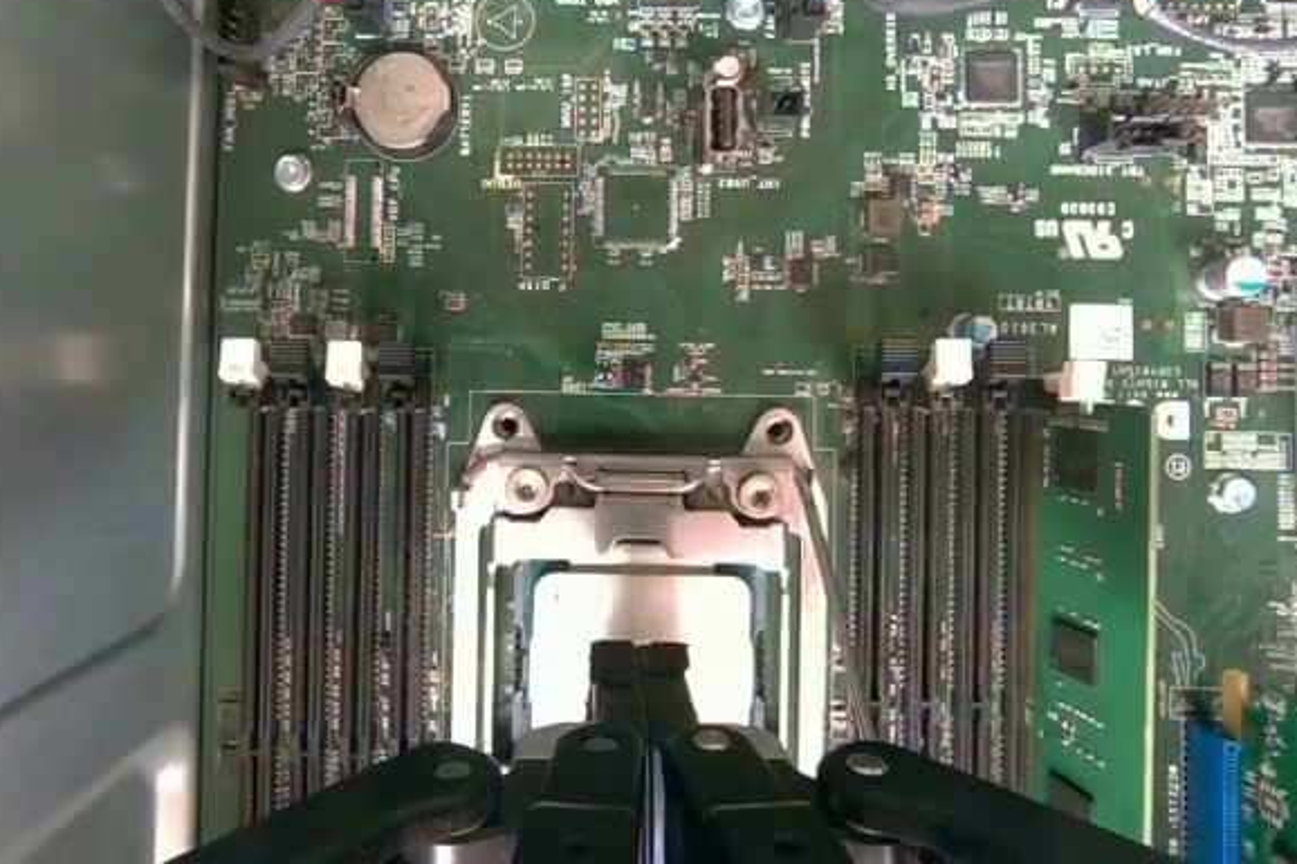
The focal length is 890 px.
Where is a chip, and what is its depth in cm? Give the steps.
Pixel: (1071, 640)
Endpoints: (1074, 622), (1074, 678)
Span in pixels = 678 - 622 = 56 px
Actual span ≈ 1.0 cm
Depth = focal length · actual span / span in pixels = 890 · 1.0 / 56 = 15.9 cm
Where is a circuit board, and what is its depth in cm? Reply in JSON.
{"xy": [651, 207], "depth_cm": 18.5}
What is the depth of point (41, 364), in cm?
13.6
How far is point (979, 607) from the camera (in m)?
0.178
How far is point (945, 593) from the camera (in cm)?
17.9
